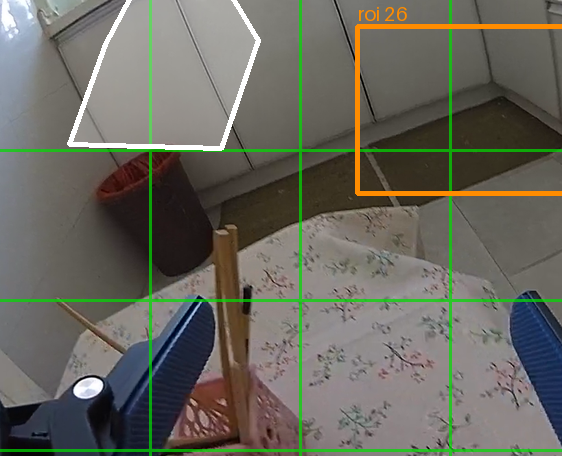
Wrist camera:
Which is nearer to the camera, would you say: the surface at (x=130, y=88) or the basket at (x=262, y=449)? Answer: the basket at (x=262, y=449)
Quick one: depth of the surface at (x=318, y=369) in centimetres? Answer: 42 cm
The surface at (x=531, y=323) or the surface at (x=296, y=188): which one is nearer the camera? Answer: the surface at (x=531, y=323)
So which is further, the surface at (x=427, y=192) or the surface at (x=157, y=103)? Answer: the surface at (x=157, y=103)
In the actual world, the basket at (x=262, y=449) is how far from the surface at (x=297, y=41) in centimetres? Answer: 106 cm
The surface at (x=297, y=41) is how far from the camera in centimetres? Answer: 109 cm
